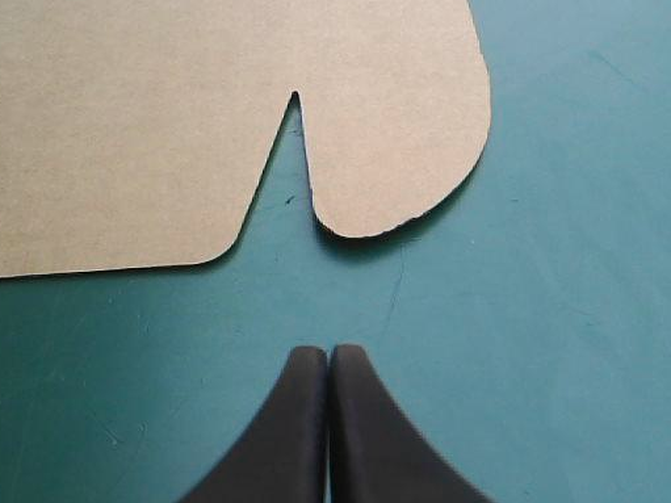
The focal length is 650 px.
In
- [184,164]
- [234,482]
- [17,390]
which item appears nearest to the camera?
[234,482]

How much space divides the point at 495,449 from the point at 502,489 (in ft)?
0.04

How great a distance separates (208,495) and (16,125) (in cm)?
28.3

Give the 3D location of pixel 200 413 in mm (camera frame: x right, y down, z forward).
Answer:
(-50, 60, 244)

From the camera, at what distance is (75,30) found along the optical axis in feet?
1.11

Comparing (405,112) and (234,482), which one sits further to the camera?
(405,112)

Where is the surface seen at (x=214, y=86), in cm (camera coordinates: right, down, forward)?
(-6.1, -8.4, 32.4)

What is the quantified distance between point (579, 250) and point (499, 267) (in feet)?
0.12

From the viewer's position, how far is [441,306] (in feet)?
0.89

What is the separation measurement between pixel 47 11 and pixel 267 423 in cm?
33.2

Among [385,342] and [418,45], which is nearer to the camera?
[385,342]

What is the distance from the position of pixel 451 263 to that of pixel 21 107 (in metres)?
0.22

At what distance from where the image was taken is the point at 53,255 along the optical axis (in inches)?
10.67

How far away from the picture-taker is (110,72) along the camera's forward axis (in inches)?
12.80

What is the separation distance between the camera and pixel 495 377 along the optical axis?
258 millimetres

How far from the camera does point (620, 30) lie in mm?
360

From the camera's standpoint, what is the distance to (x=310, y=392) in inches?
3.92

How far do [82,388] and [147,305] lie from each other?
40mm

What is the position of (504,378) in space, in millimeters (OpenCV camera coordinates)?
(66, 49, 258)

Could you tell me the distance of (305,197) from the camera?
29.5 cm

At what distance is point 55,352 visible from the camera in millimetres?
252

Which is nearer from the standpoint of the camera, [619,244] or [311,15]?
[619,244]

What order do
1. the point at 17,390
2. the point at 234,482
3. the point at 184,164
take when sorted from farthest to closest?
1. the point at 184,164
2. the point at 17,390
3. the point at 234,482
